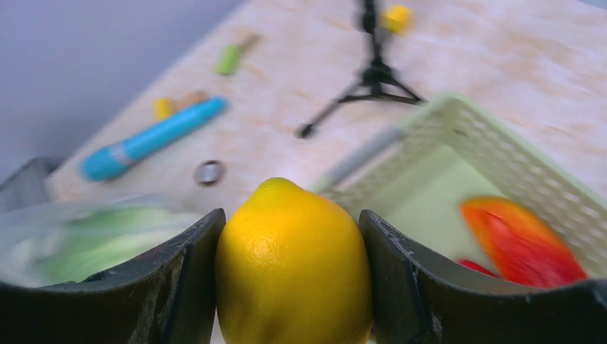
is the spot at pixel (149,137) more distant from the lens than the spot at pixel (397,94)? Yes
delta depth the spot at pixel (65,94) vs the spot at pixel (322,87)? Looks like 0.09 metres.
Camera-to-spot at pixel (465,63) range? Its depth is about 0.39 metres.
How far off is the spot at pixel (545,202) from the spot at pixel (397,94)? I'd say 0.19 metres.
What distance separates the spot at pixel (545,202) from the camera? 0.27 metres from the camera.
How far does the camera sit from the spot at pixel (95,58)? Maybe 0.52 metres.
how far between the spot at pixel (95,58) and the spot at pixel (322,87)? Roughly 0.39 metres in a straight line.
